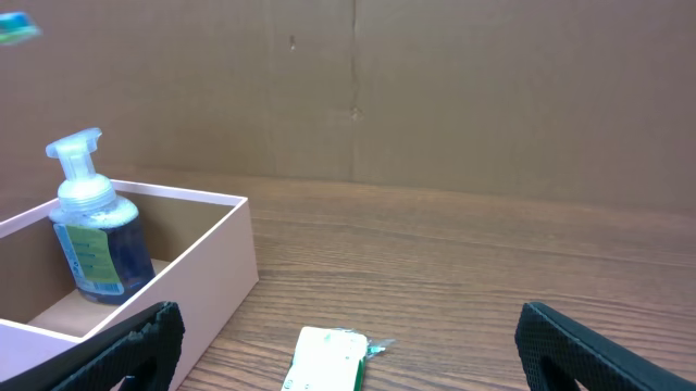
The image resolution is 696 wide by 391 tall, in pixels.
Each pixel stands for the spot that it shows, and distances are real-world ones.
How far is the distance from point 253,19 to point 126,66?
262 mm

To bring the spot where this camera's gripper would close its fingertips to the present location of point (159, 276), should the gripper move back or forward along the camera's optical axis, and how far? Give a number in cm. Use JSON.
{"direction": "forward", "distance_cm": 14.1}

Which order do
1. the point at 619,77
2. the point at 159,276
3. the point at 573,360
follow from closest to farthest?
the point at 573,360
the point at 159,276
the point at 619,77

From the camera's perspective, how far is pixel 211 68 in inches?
23.66

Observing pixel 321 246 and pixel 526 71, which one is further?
pixel 526 71

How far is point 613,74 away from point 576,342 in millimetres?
585

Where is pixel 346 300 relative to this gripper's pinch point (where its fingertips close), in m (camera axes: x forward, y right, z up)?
(0.277, 0.002, -0.077)

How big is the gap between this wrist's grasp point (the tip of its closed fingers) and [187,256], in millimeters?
205

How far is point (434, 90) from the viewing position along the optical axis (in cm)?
55.4

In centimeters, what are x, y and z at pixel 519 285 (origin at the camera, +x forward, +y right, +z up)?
(39.6, 19.7, -10.3)

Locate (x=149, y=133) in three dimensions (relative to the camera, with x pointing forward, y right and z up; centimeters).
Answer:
(67.6, -37.7, 11.8)

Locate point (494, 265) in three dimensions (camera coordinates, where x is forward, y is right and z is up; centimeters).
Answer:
(42.9, 18.2, -8.7)

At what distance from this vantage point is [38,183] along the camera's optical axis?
63.3 centimetres

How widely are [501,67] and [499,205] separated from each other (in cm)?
21.4

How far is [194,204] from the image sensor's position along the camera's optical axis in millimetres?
374

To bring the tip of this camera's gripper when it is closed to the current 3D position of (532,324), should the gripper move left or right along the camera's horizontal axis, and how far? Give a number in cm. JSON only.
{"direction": "right", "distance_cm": 4.7}

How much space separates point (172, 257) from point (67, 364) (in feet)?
1.305

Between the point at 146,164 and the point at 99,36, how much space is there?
23.9 cm

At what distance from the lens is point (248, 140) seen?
64.7 cm

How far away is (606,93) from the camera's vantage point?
513 millimetres

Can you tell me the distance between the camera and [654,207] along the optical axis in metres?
0.569

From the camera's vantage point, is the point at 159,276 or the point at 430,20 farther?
the point at 430,20

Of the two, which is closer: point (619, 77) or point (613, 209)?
point (619, 77)

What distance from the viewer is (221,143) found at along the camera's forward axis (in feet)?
2.163

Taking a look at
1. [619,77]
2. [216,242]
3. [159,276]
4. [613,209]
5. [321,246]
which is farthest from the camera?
[613,209]

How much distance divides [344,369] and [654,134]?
576 millimetres

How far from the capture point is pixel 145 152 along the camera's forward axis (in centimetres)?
69.7
